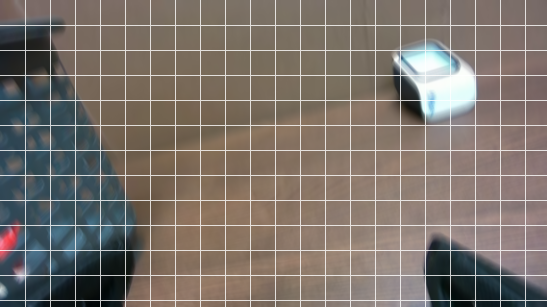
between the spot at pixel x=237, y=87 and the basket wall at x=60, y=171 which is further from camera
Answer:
the spot at pixel x=237, y=87
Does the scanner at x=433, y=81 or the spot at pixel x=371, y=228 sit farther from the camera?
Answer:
the scanner at x=433, y=81
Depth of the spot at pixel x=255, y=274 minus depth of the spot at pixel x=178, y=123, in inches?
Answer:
-14.7 in
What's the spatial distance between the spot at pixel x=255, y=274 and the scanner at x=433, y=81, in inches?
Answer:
15.3 in
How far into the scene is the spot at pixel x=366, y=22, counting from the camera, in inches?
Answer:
21.2 in
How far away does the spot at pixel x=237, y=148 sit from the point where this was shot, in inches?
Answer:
22.2 in
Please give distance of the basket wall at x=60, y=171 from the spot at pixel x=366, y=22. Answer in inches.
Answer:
21.5 in
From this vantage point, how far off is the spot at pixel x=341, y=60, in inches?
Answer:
22.7 in
